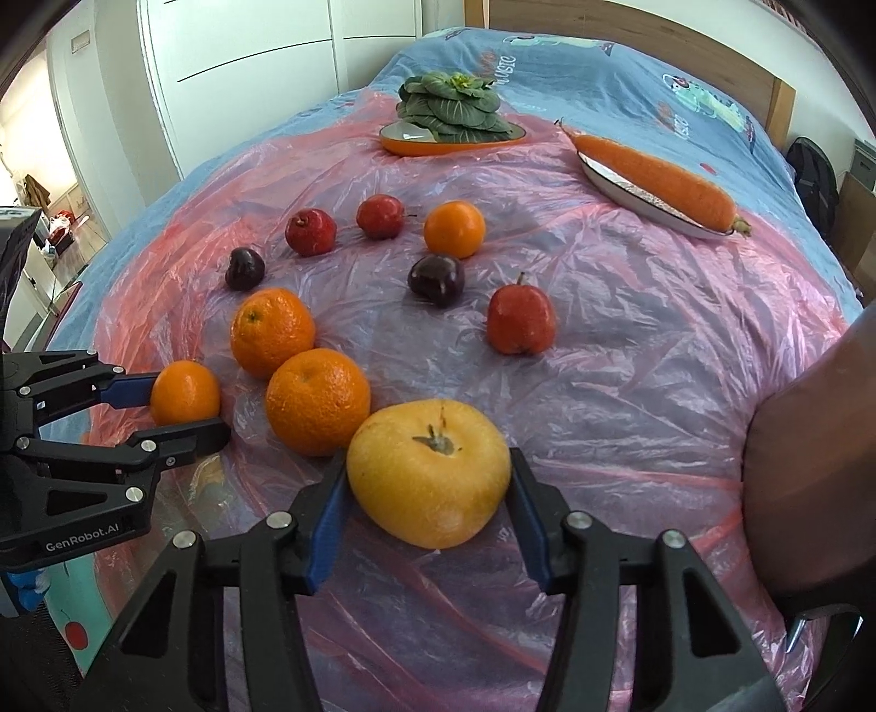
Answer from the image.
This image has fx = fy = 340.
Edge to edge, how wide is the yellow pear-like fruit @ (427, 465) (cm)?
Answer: The yellow pear-like fruit @ (427, 465) measures 4.9 cm across.
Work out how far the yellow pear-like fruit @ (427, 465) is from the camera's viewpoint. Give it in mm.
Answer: The estimated depth of the yellow pear-like fruit @ (427, 465) from the camera is 92 mm.
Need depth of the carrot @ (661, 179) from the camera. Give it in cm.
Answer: In this image, the depth of the carrot @ (661, 179) is roughly 22.9 cm.
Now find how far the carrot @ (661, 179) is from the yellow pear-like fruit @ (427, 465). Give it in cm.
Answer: Measured point to point, the yellow pear-like fruit @ (427, 465) and the carrot @ (661, 179) are 33.7 cm apart.
